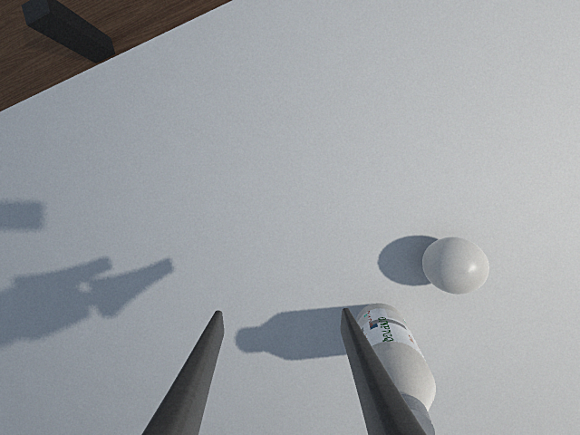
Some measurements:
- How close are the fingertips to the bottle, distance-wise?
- 129 millimetres
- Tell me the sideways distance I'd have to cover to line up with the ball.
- 158 millimetres to the right
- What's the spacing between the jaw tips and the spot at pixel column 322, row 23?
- 326 millimetres
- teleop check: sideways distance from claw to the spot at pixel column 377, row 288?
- 112 millimetres to the right
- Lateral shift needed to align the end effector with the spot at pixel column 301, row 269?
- 24 millimetres to the right
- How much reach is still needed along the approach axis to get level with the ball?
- 92 millimetres
